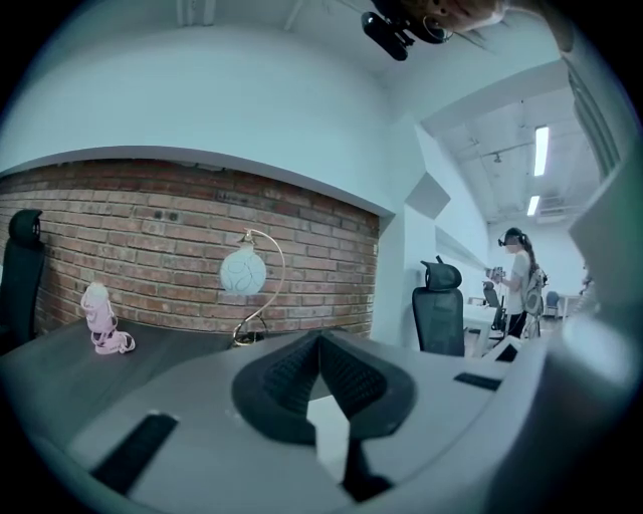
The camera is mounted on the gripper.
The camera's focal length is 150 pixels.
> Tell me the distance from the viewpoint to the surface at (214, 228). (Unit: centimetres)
Approximately 51.9 cm.
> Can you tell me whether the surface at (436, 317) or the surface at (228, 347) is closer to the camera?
Looks like the surface at (228, 347).
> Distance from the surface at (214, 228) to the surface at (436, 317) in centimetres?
About 110.0 cm, straight-line.
